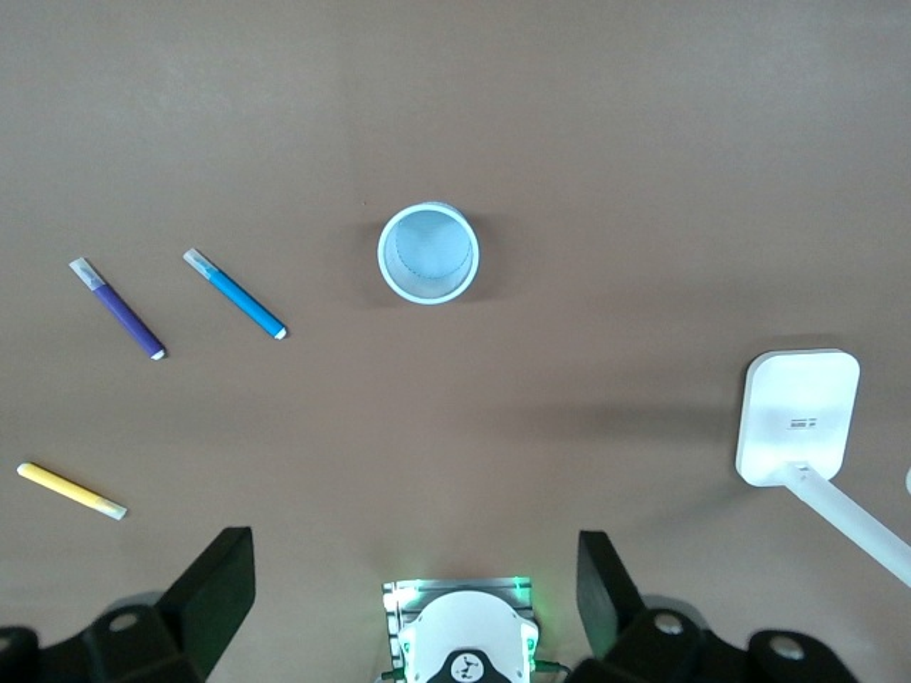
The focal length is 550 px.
how far forward must the claw go to be level with the pale blue cup -> 43.0 centimetres
